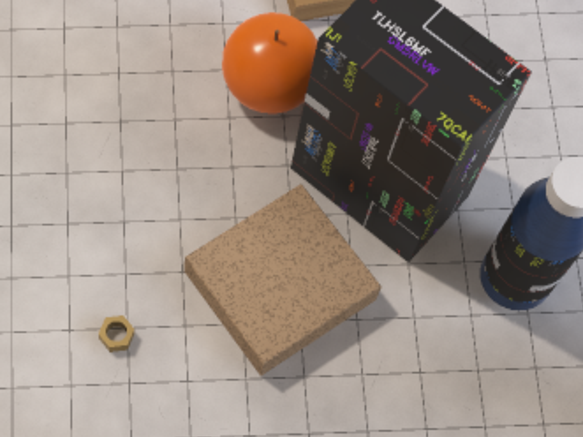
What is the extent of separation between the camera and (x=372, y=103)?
77.6cm

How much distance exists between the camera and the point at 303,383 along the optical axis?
2.818ft

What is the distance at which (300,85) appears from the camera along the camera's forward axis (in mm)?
890

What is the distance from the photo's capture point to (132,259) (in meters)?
0.88

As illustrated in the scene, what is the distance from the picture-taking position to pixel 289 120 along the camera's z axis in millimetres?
929

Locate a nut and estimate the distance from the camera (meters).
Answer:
[108,326], 0.854 meters

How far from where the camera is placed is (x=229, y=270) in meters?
0.86

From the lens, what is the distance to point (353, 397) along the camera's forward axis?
2.816 ft

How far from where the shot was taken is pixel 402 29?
2.527 feet
